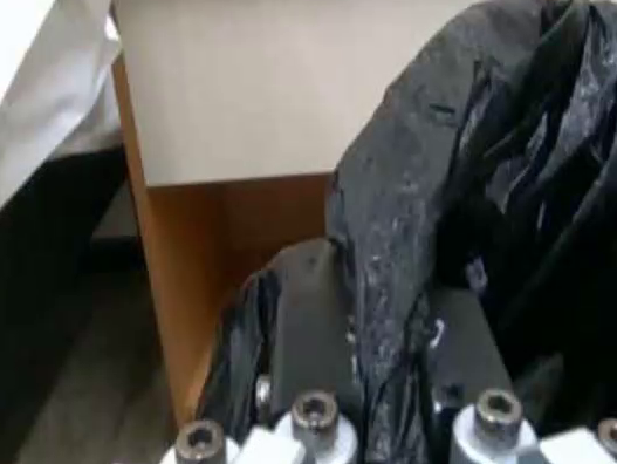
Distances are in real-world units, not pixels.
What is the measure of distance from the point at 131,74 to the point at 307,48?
159 mm

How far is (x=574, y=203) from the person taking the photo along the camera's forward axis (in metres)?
0.164

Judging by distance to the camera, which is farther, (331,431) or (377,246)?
(377,246)

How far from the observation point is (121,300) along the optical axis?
0.957 meters

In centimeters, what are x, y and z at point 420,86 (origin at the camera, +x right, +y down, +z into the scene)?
(2.8, -2.7, 14.3)

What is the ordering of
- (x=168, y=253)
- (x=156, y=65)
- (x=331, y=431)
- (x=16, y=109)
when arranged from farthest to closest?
(x=168, y=253), (x=156, y=65), (x=16, y=109), (x=331, y=431)

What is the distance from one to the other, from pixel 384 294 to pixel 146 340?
80.7 centimetres

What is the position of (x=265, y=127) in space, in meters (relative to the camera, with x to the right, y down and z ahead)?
(-0.040, -0.071, 0.529)

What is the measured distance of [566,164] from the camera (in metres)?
0.158

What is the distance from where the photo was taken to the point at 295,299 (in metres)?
0.125

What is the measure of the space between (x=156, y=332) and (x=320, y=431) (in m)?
0.828

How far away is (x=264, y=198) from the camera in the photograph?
894 mm

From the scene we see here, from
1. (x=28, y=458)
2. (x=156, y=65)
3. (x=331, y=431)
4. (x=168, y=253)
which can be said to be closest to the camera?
(x=331, y=431)

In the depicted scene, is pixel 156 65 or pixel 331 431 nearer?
pixel 331 431

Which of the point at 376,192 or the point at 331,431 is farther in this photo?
the point at 376,192

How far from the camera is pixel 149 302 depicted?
3.100 ft

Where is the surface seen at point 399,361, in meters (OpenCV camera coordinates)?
(0.017, 0.018, 0.107)

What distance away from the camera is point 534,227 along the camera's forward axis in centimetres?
16.2

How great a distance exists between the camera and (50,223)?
1.908ft

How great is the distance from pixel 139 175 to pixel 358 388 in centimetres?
48.6

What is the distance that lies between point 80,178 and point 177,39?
216 millimetres

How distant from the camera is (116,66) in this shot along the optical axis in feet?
1.705

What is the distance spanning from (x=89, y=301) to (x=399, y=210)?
925 mm
